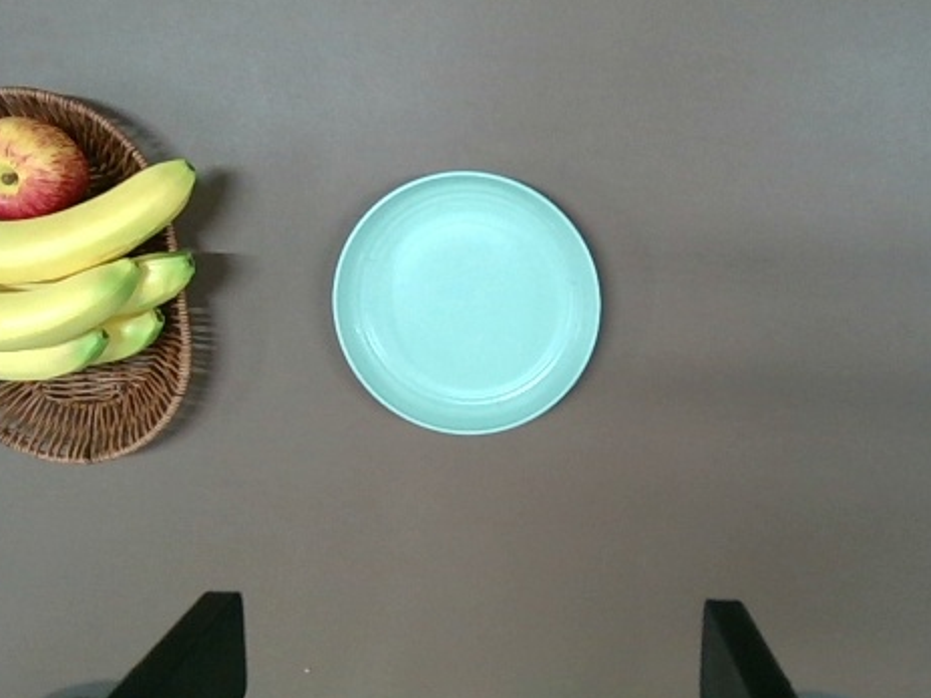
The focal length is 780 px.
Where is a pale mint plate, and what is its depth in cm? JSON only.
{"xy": [465, 304], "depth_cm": 59.9}
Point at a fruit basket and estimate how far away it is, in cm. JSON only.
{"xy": [47, 270], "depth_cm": 51.3}
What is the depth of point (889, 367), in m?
0.61
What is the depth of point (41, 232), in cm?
51.0
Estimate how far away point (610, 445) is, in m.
0.63
